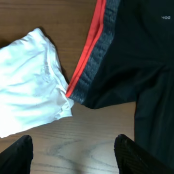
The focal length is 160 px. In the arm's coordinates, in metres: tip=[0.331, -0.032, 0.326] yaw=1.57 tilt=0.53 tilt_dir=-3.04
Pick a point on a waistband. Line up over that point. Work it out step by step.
Waistband: pixel (92, 58)
Spot straight below the gripper: (80, 107)
Gap right in the picture: about 0.031 m
Gap up in the picture: about 0.133 m
Picture right, in the arm's axes = (cos(yaw), sin(yaw)) = (cos(1.57), sin(1.57)) = (0.001, 1.000)
Picture up, in the arm's axes = (-sin(yaw), cos(yaw)) = (-1.000, 0.001)
Move = gap right * picture right + gap up * picture up = 0.031 * (0.001, 1.000) + 0.133 * (-1.000, 0.001) = (-0.133, 0.031) m
Target = tip + move = (0.331, -0.032) + (-0.133, 0.031) = (0.198, -0.001) m
Distance to move = sqrt((-0.133)^2 + 0.031^2) = 0.137 m
Lined up already (within 0.02 m)? 0.137 >= 0.02, so no
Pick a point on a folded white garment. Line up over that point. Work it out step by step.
Folded white garment: pixel (22, 82)
Spot straight below the gripper: (80, 107)
Gap right in the picture: about -0.137 m
Gap up in the picture: about 0.062 m
Picture right, in the arm's axes = (cos(yaw), sin(yaw)) = (cos(1.57), sin(1.57)) = (0.001, 1.000)
Picture up, in the arm's axes = (-sin(yaw), cos(yaw)) = (-1.000, 0.001)
Move = gap right * picture right + gap up * picture up = -0.137 * (0.001, 1.000) + 0.062 * (-1.000, 0.001) = (-0.062, -0.137) m
Target = tip + move = (0.331, -0.032) + (-0.062, -0.137) = (0.269, -0.169) m
Distance to move = sqrt((-0.062)^2 + (-0.137)^2) = 0.150 m
Lined up already (within 0.02 m)? 0.150 >= 0.02, so no
